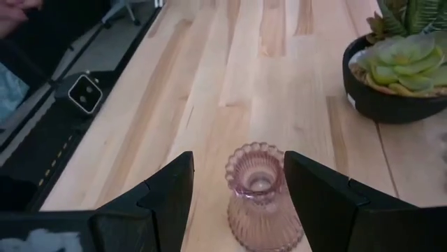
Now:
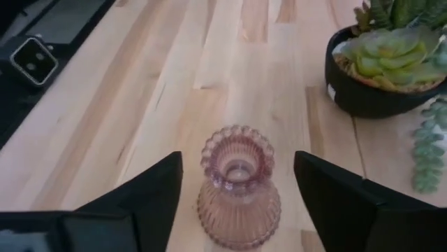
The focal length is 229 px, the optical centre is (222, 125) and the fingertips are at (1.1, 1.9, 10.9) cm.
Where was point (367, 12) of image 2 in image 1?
[380, 22]
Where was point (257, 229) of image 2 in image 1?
[283, 237]
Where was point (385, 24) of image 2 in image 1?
[400, 31]
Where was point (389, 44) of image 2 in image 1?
[403, 51]
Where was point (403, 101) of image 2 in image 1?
[425, 105]
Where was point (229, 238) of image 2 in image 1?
[257, 245]
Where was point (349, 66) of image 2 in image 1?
[365, 75]
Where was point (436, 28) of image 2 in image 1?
out of view
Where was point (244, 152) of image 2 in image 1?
[264, 165]
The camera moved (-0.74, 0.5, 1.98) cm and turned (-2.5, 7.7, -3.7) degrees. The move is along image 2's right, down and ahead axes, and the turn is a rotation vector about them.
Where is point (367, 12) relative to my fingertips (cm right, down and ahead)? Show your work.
In image 1: (380, 22)
Lens distortion: small
With the camera's turn undone = (380, 22) rotated by (2.5, -7.7, 3.7) degrees = (347, 27)
Shift in x = 347 - 367 = -20 px
Pixels from centre = 347 - 222 = 125 px
Depth = (focal length * move right - pixels from centre * move ahead) / shift = (229 * (-0.74) - 125 * 1.98) / (-20) = (-169.46 - 247.5) / (-20) = -416.96 / (-20) = 20.8 cm
Right of the camera ~ 13.3 cm
Down from the camera ~ -10.4 cm
Offset = (right, down, depth) - fingertips = (13.3, -10.4, 20.8) - (1.1, 1.9, 10.9) = (12.2, -12.3, 9.9) cm
If I closed now, would that point be between the fingertips? no
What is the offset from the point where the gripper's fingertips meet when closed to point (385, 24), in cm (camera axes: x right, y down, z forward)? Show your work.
In image 1: (400, 31)
Lens distortion: small
With the camera's turn undone = (400, 31) rotated by (2.5, -7.7, 3.7) degrees = (363, 38)
Shift in x = 363 - 385 = -22 px
Pixels from centre = 363 - 222 = 141 px
Depth = (focal length * move right - pixels from centre * move ahead) / shift = (229 * (-0.74) - 141 * 1.98) / (-22) = (-169.46 - 279.18) / (-22) = -448.64 / (-22) = 20.4 cm
Right of the camera ~ 14.8 cm
Down from the camera ~ -9.1 cm
Offset = (right, down, depth) - fingertips = (14.8, -9.1, 20.4) - (1.1, 1.9, 10.9) = (13.7, -11.0, 9.5) cm
If I closed now, would that point be between the fingertips? no
